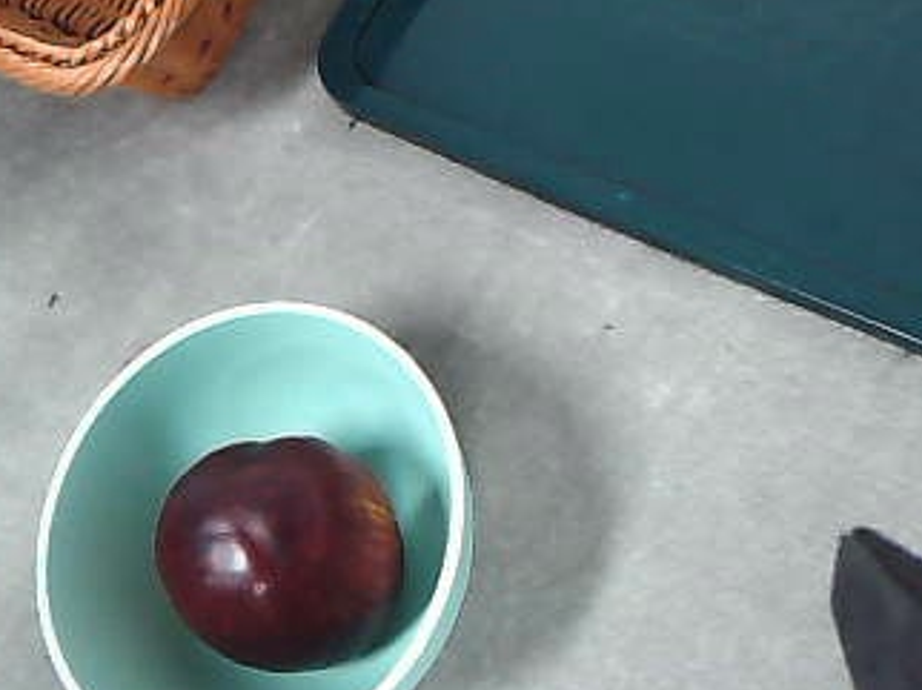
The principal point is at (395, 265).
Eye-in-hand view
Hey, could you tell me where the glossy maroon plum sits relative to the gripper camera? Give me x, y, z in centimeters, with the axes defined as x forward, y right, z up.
31.5, -2.8, -6.9

